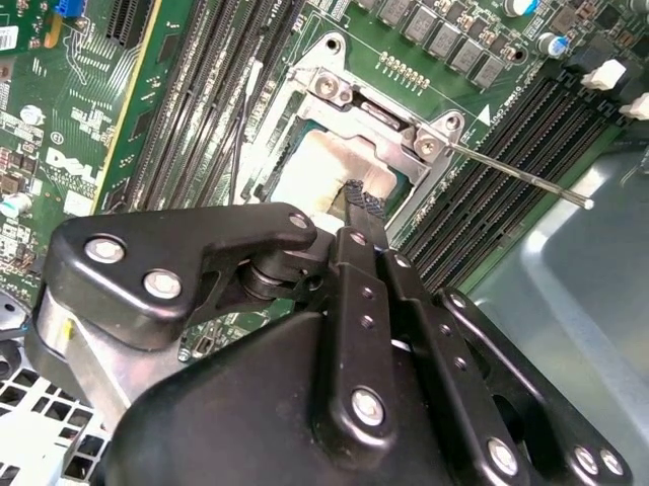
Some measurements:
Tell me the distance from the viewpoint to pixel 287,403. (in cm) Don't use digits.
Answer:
Six centimetres.
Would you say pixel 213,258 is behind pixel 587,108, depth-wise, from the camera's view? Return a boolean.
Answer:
False
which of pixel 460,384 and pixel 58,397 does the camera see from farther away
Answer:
Pixel 58,397.
